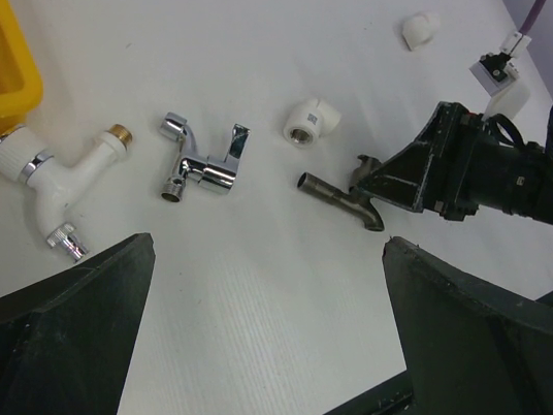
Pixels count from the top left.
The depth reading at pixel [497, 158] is thirty-four centimetres.
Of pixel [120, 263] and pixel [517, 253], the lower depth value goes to pixel [120, 263].
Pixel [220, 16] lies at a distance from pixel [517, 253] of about forty-nine centimetres.
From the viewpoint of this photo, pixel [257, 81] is forty-four centimetres away.
